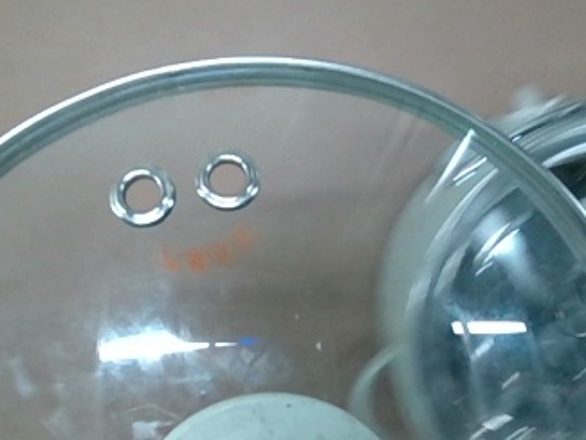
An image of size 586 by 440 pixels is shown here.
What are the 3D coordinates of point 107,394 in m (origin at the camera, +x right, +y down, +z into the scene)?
(-0.057, 0.054, 0.212)

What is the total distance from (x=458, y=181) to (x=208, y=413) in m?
0.11

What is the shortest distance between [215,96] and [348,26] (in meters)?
0.30

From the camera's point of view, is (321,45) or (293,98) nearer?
(293,98)

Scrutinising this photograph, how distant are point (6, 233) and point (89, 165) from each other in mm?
31

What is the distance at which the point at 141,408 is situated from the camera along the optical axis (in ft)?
0.69

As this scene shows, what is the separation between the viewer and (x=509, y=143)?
0.669 feet

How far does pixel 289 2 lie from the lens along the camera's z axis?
488 millimetres

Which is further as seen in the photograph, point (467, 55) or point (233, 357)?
point (467, 55)

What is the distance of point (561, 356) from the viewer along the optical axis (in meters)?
0.23

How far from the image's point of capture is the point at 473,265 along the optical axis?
0.24 metres

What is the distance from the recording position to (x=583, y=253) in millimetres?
205

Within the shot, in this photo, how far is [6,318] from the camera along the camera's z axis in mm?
208

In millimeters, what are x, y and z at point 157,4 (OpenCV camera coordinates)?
(-89, -141, 487)

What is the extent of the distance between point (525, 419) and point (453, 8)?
329 mm

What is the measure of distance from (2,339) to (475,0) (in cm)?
39.3

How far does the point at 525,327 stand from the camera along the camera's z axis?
234 mm

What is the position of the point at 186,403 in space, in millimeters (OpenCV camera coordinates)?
(-33, 56, 211)

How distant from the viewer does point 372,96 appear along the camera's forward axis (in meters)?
0.20

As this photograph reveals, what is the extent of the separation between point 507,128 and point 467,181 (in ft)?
0.62

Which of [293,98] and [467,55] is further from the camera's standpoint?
[467,55]
